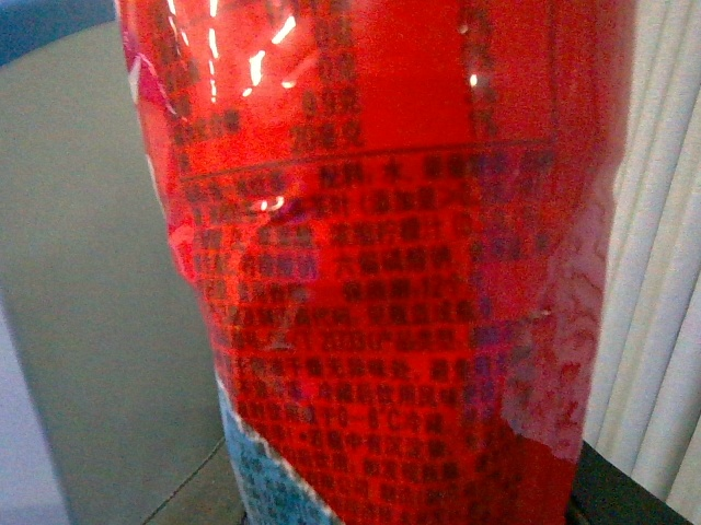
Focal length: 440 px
Give an estimate of the distance between the spot at pixel (654, 270) and the spot at pixel (650, 382). I need it in millimeters. Tell me briefly.
Close to 116 millimetres.
Report the depth value at the spot at pixel (650, 382). I need it in millimeters. Tell me briefly.
The spot at pixel (650, 382) sits about 440 millimetres away.
How far back from the lens is the spot at pixel (654, 270), in millimeters? Tell me briefly.
I'd say 422 millimetres.
